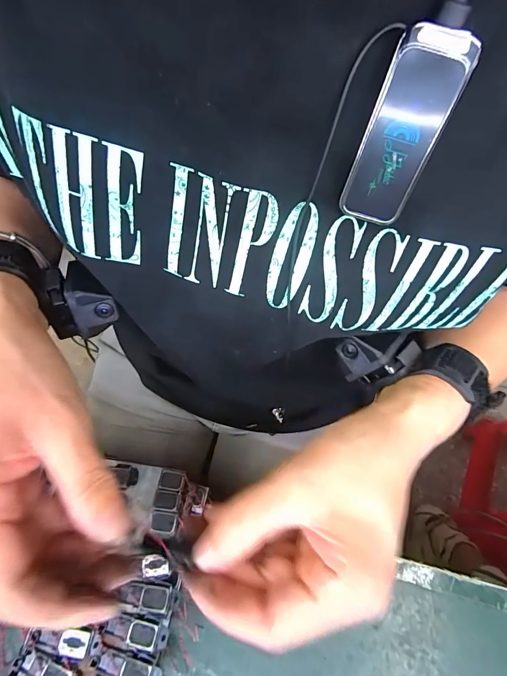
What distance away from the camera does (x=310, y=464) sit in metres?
0.172

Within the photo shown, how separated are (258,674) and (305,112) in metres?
0.306

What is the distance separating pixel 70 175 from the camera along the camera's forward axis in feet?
0.574

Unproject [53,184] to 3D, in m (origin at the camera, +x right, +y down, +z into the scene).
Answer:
(-0.099, -0.076, 0.179)

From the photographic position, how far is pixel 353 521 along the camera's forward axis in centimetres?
15.8

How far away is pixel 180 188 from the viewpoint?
0.582 ft

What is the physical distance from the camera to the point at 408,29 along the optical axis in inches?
4.70

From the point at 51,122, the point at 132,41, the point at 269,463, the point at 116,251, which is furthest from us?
the point at 269,463

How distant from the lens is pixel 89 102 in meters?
0.157

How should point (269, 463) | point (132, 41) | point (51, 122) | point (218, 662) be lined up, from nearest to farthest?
point (132, 41), point (51, 122), point (218, 662), point (269, 463)

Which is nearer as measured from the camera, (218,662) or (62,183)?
(62,183)

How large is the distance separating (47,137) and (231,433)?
33.5cm

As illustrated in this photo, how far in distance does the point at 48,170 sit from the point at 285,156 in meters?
0.115

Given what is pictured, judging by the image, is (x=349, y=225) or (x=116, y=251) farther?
(x=116, y=251)

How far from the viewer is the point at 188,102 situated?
147mm

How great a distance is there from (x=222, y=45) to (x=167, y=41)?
0.82 inches

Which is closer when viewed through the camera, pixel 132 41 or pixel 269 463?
pixel 132 41

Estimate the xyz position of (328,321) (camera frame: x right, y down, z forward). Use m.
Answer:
(0.042, -0.009, 0.204)

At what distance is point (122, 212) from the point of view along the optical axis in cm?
18.5

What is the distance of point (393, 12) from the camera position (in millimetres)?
119

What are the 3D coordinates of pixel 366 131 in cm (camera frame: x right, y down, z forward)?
(4.3, -7.9, 13.9)

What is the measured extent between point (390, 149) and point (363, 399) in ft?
0.916

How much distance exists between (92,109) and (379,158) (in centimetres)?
12.5
